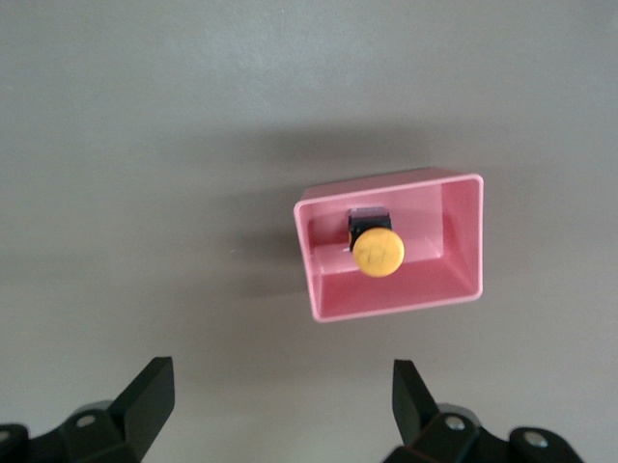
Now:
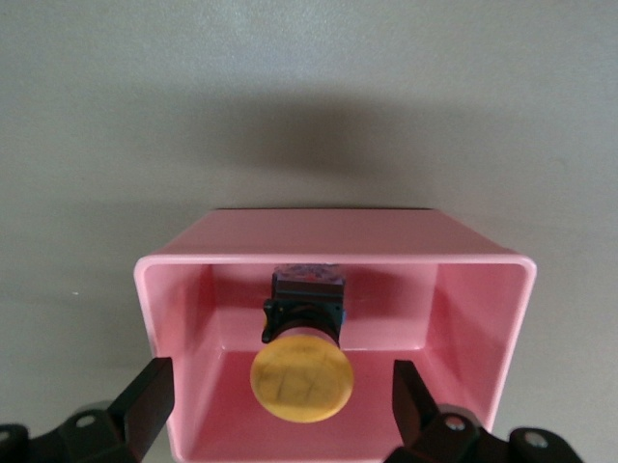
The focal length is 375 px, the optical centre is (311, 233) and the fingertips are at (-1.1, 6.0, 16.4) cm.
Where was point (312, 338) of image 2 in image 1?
[380, 229]
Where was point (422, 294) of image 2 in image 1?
[435, 220]
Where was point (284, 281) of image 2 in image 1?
[356, 217]
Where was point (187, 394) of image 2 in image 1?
[314, 286]
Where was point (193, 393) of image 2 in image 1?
[316, 288]
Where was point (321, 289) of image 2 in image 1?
[377, 217]
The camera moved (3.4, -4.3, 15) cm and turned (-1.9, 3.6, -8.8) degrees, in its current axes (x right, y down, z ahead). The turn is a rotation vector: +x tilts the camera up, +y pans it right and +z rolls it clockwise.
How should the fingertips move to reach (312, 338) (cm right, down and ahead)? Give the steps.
Match in image 1: (380, 229)
Lens distortion: small
With the camera's turn undone = (380, 229) rotated by (1.9, -3.6, 8.8) degrees = (357, 225)
Shift in y = 225 - 338 = -113 px
Pixels from centre = 225 - 233 = -8 px
Depth = (focal length · move down - pixels from centre · move ahead) / shift = (375 · (-4.3) - (-8) · 15) / (-113) = (-1612.5 - (-120)) / (-113) = -1492.5 / (-113) = 13.2 cm
Right of the camera = (x - centre x) · depth / focal length = (312 - 311) · 13.2 / 375 = 0.0 cm
Down from the camera = (y - centre y) · depth / focal length = (338 - 233) · 13.2 / 375 = 3.7 cm
From the fingertips = (right, down, depth) - fingertips = (0.0, 3.7, 13.2) - (-1.1, 6.0, 16.4) = (1.1, -2.3, -3.2) cm
If I closed now, would that point be between the fingertips? no
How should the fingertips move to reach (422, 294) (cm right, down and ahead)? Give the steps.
Match in image 1: (435, 220)
Lens distortion: small
With the camera's turn undone = (435, 220) rotated by (1.9, -3.6, 8.8) degrees = (411, 225)
Shift in y = 225 - 294 = -69 px
Pixels from centre = 225 - 233 = -8 px
Depth = (focal length · move down - pixels from centre · move ahead) / shift = (375 · (-4.3) - (-8) · 15) / (-69) = (-1612.5 - (-120)) / (-69) = -1492.5 / (-69) = 21.6 cm
Right of the camera = (x - centre x) · depth / focal length = (422 - 311) · 21.6 / 375 = 6.4 cm
Down from the camera = (y - centre y) · depth / focal length = (294 - 233) · 21.6 / 375 = 3.5 cm
From the fingertips = (right, down, depth) - fingertips = (6.4, 3.5, 21.6) - (-1.1, 6.0, 16.4) = (7.5, -2.5, 5.2) cm
If I closed now, would that point be between the fingertips? no
